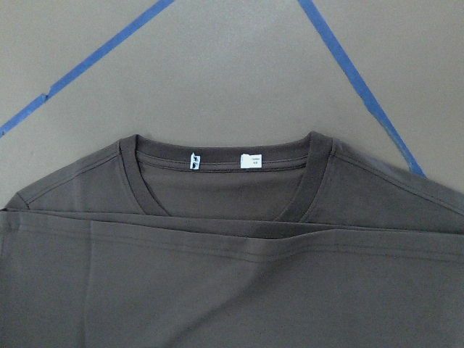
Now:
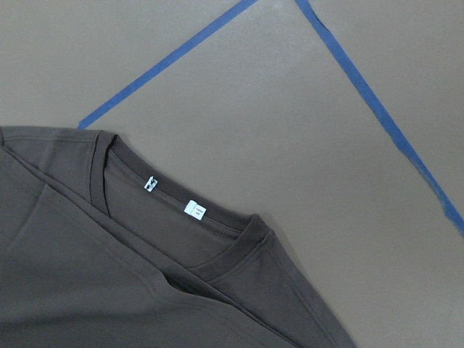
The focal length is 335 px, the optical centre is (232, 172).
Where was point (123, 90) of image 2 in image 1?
[95, 53]
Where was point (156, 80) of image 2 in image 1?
[128, 41]
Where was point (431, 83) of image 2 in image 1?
[403, 44]
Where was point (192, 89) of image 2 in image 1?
[165, 51]
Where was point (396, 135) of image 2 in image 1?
[368, 97]
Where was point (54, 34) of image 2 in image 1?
out of view
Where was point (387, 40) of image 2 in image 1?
out of view
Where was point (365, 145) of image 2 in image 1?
[337, 107]
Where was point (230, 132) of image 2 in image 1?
[204, 95]
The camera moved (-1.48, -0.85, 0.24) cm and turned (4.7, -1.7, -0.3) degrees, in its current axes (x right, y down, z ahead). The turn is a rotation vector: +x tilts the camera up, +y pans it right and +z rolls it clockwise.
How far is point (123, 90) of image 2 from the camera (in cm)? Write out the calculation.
Match in image 1: (95, 53)
Lens distortion: small
Corrected for the turn = (95, 53) rotated by (-4.7, 1.7, 0.3) degrees = (110, 84)
Shift in x = 110 - 123 = -13 px
Pixels from centre = 110 - 232 = -122 px
Depth = (focal length × move right - pixels from centre × move ahead) / shift = (335 × (-1.48) - (-122) × 0.24) / (-13) = (-495.8 - (-29.28)) / (-13) = -466.52 / (-13) = 35.9 cm
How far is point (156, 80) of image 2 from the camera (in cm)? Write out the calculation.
Match in image 1: (128, 41)
Lens distortion: small
Corrected for the turn = (128, 41) rotated by (-4.7, 1.7, 0.3) degrees = (142, 72)
Shift in x = 142 - 156 = -14 px
Pixels from centre = 142 - 232 = -90 px
Depth = (focal length × move right - pixels from centre × move ahead) / shift = (335 × (-1.48) - (-90) × 0.24) / (-14) = (-495.8 - (-21.6)) / (-14) = -474.2 / (-14) = 33.9 cm
